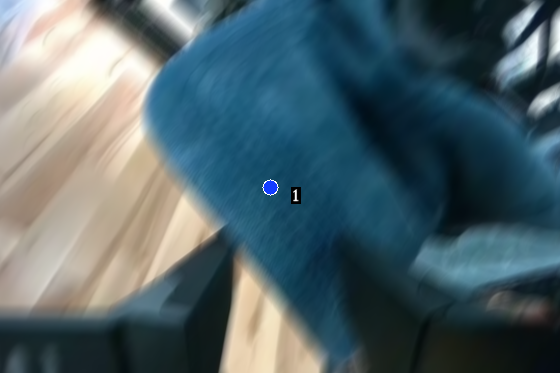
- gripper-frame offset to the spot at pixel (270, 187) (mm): 7 left, then 18 up, then 8 forward
